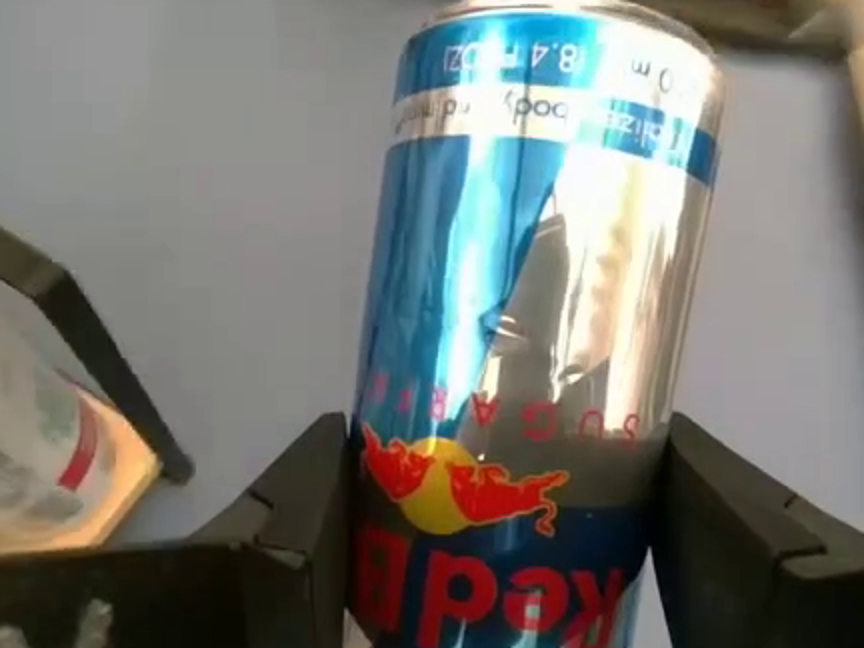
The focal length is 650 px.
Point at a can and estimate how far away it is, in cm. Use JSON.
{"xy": [549, 173], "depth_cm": 8.1}
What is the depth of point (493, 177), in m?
0.082
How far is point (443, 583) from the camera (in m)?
0.083
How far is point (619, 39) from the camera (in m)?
0.080
